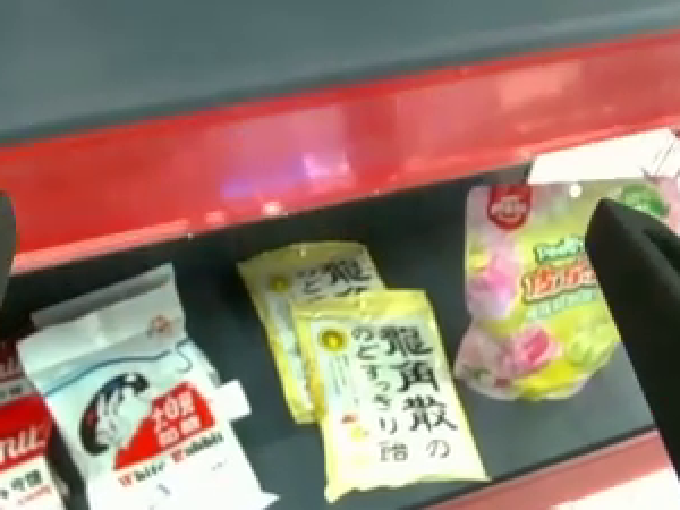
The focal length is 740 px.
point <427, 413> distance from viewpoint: 24 in
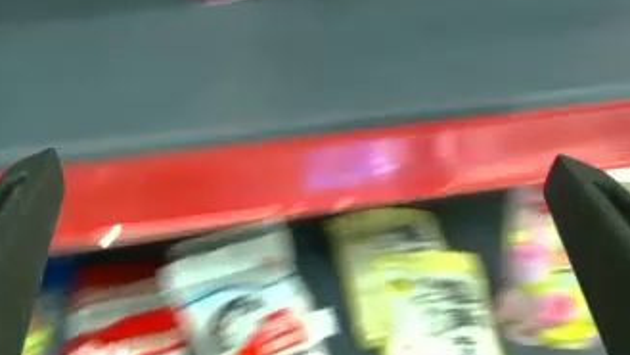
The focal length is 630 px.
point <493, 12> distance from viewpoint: 16 in
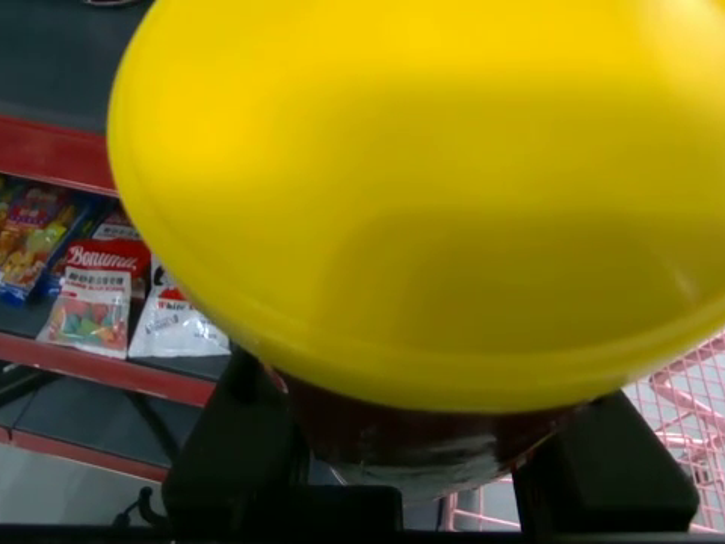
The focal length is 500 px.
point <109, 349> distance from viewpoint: 27 in
